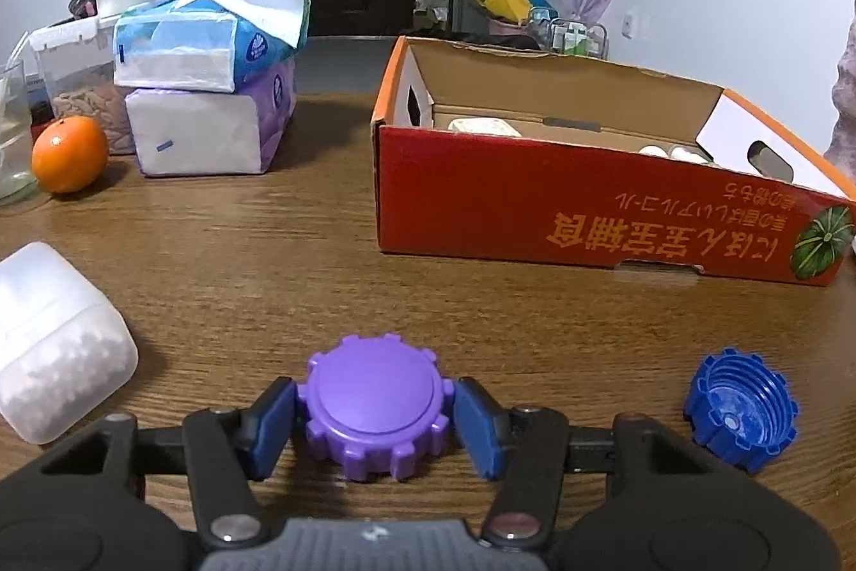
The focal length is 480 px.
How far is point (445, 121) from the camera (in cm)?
40.1
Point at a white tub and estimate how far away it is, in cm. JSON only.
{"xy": [44, 340], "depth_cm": 14.7}
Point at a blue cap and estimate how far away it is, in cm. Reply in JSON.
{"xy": [741, 410], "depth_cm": 15.5}
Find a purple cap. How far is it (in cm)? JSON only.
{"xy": [377, 420], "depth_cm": 13.7}
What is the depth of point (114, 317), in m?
0.168
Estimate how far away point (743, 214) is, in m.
0.204
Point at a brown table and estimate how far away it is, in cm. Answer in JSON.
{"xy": [252, 279], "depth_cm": 23.4}
